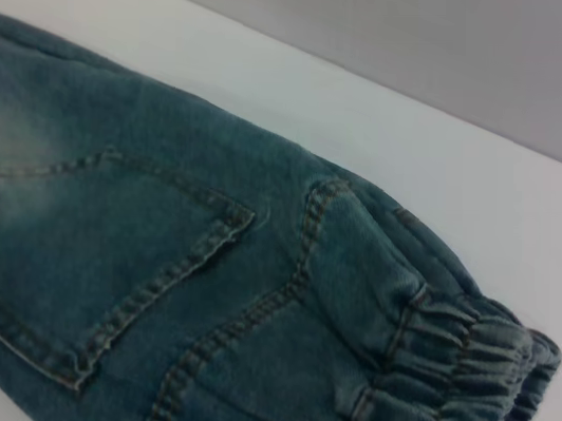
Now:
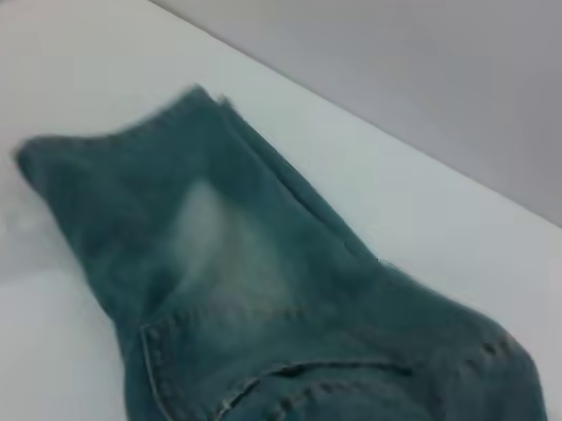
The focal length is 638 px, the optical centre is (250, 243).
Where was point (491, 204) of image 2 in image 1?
[276, 56]
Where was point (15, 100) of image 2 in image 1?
out of view
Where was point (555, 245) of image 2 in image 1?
[341, 92]
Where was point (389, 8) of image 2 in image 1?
out of view
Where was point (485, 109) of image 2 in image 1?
out of view
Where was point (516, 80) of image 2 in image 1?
out of view
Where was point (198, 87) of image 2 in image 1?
out of view
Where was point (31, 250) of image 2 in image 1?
out of view
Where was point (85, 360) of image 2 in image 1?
out of view
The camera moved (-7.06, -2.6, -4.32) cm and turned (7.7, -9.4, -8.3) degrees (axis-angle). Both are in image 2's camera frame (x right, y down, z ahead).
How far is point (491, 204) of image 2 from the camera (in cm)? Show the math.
In image 1: (276, 56)
Lens distortion: small
With the camera's turn undone = (276, 56) rotated by (-7.7, 9.4, 8.3) degrees = (401, 156)
Parallax in x = 401 - 491 = -90 px
Pixels from centre = 401 - 250 = 151 px
Depth = (focal length * move right - pixels from centre * move ahead) / parallax = (638 * (-7.06) - 151 * (-4.32)) / (-90) = (-4504.28 - (-652.32)) / (-90) = -3851.96 / (-90) = 42.8 cm
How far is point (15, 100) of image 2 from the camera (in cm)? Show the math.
In image 1: out of view, so can't triangulate
Depth by eye ≈ 59.3 cm
